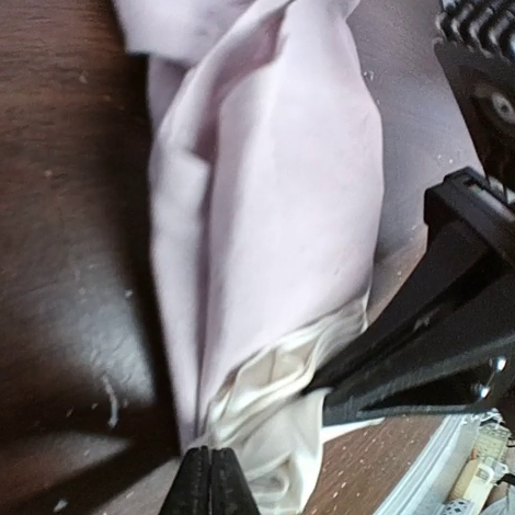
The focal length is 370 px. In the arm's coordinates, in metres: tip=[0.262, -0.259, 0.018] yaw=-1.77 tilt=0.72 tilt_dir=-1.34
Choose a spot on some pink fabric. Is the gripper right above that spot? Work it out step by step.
Pink fabric: pixel (266, 158)
Going straight down, the gripper lands at: (189, 443)
Gap right in the image ≈ 0.012 m
Gap up in the image ≈ 0.080 m
Image right, in the arm's axes = (cos(yaw), sin(yaw)) = (cos(-1.77), sin(-1.77)) = (-0.198, -0.980)
Image up, in the arm's axes = (-sin(yaw), cos(yaw)) = (0.980, -0.198)
Move = gap right × image right + gap up × image up = 0.012 × (-0.198, -0.980) + 0.080 × (0.980, -0.198) = (0.076, -0.028) m
Target = tip + move = (0.262, -0.259) + (0.076, -0.028) = (0.338, -0.287) m
Length of the move = √(0.076² + (-0.028)²) = 0.081 m
Lined up (within 0.02 m)? 0.081 ≥ 0.02, so no
